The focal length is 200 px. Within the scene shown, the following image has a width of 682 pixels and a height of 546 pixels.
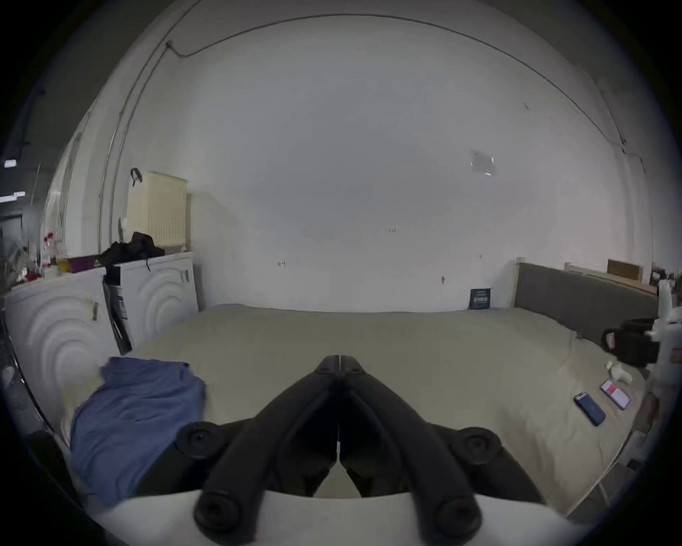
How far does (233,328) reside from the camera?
0.825 m

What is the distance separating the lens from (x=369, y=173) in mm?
1067

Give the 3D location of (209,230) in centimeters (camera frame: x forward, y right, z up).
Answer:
(115.7, -89.3, 29.1)

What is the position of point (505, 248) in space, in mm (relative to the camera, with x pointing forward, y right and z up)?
(1096, 1141, 179)

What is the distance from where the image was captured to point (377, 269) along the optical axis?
1154 millimetres

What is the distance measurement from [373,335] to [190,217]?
4.683 ft

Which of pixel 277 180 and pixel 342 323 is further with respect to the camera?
pixel 277 180

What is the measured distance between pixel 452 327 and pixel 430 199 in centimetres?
73.5

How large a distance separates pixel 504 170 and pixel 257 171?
1.697m

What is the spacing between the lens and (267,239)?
1.152 meters

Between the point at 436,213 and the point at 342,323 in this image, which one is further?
the point at 436,213

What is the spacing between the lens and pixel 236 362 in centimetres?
57.5

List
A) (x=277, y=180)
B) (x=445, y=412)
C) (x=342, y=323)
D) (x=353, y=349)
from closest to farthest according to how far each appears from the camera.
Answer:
(x=445, y=412) < (x=353, y=349) < (x=342, y=323) < (x=277, y=180)

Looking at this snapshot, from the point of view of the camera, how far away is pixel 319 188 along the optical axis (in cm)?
109.2

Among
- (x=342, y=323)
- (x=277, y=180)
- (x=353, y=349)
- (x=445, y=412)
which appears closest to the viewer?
(x=445, y=412)

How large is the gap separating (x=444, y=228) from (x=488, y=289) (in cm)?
54.6

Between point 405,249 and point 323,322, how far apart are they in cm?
62.1

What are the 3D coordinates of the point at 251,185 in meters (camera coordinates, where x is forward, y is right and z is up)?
(1.098, -0.558, 0.551)

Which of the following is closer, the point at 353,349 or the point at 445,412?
the point at 445,412

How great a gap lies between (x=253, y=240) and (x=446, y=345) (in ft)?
3.852

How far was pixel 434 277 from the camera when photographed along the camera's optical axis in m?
1.150

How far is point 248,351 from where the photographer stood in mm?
654

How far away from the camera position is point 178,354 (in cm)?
54.0
